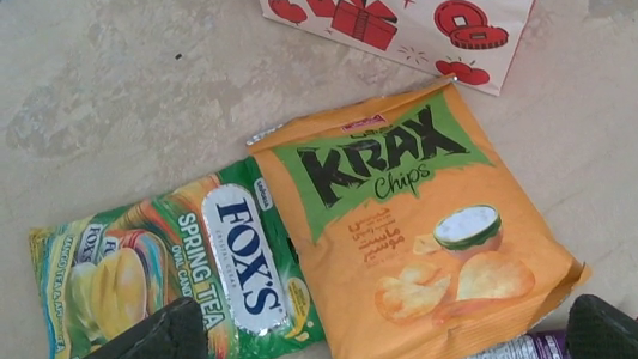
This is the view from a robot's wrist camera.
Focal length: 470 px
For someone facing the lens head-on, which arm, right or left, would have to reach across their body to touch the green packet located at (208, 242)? left
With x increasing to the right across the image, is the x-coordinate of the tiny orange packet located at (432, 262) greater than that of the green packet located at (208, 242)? yes
